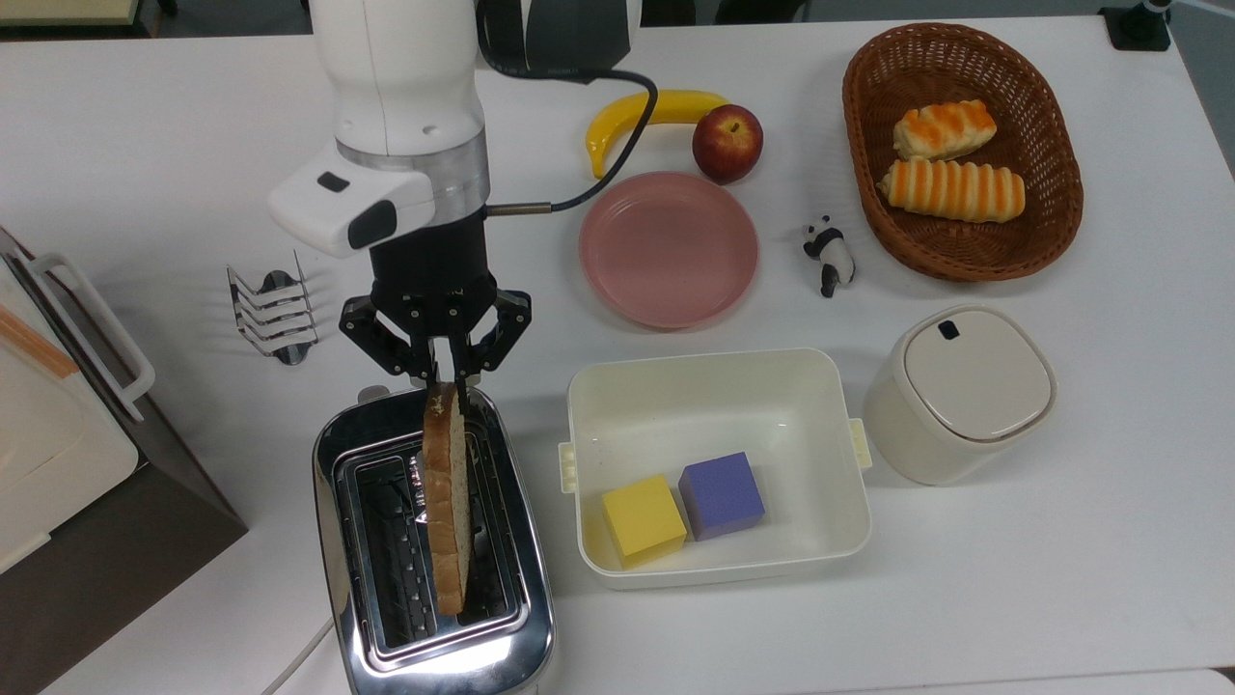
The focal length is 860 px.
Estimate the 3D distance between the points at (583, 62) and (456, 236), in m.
0.13
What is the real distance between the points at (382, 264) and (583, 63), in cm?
17.7
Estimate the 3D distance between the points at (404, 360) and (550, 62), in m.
0.23
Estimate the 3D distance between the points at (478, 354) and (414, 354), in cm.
4.6
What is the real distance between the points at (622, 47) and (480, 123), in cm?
10.3
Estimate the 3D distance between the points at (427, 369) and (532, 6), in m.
0.26
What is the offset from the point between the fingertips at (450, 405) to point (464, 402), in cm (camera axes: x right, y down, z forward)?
1.4, -0.4, -1.6
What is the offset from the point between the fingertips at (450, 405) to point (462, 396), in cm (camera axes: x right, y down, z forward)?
1.3, -0.9, -2.0
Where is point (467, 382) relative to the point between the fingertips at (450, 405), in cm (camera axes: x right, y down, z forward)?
1.7, -1.9, -2.2
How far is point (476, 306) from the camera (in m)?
0.59
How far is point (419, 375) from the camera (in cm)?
62.0
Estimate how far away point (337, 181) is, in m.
0.49
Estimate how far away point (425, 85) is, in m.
0.46
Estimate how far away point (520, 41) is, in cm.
51.9
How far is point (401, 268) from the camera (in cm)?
53.5
